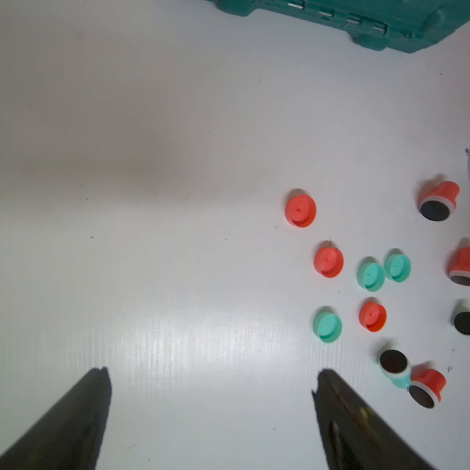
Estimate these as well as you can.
(1) Would nudging the camera leftward bring the green cap located at (398, 266) closer to the middle of the view?
Solution: No
(2) When shrinking the frame from the left edge only, which survives the crop longest, the green cap located at (398, 266) or the red cap located at (301, 206)?
Solution: The green cap
